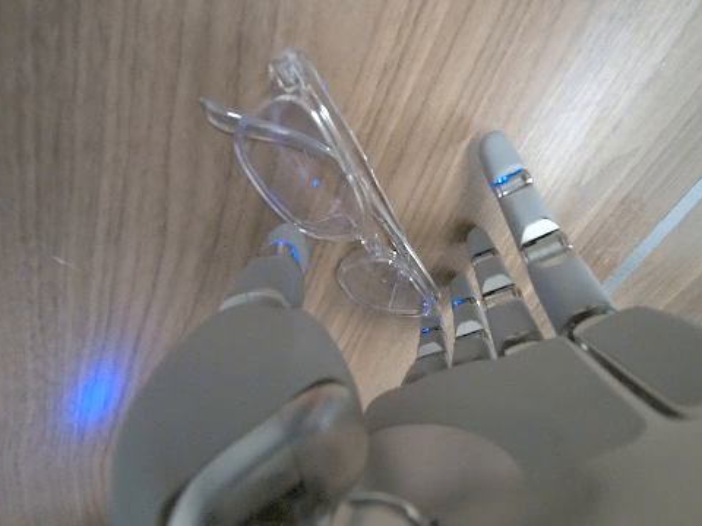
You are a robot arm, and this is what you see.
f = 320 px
how far away is the surface at x=9, y=411 from the camera in this shot
193 mm
how far away is the surface at x=240, y=259 from the camera in this shot
168 mm
how far away is the surface at x=277, y=60 from the camera in this shot
127 mm
how far away is the surface at x=401, y=81 from the camera in this shot
136 mm
